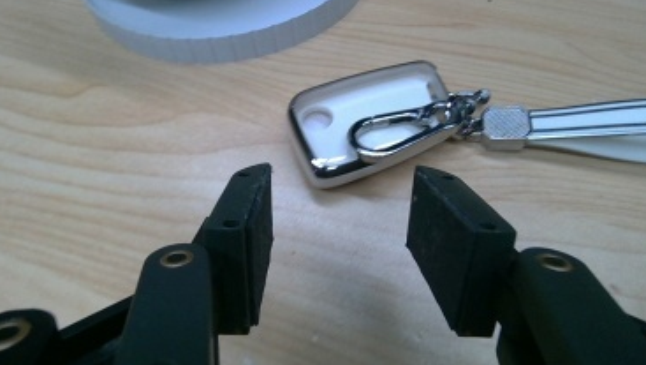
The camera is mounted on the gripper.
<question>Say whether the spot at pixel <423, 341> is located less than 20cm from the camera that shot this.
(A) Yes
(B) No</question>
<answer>A</answer>
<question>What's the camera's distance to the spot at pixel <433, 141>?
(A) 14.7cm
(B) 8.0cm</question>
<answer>A</answer>
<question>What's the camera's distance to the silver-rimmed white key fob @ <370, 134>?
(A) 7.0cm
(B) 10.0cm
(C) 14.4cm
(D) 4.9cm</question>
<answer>C</answer>
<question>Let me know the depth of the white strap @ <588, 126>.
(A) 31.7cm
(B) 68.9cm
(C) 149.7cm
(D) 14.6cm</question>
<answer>D</answer>
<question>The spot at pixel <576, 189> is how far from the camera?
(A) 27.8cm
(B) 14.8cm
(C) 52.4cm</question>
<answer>B</answer>
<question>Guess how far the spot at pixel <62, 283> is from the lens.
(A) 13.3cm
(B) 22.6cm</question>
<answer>A</answer>
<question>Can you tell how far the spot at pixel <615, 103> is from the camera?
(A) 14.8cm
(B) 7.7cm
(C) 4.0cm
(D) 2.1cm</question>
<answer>A</answer>
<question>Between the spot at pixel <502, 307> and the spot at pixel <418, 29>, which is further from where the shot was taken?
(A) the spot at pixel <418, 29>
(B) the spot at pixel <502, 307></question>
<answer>A</answer>
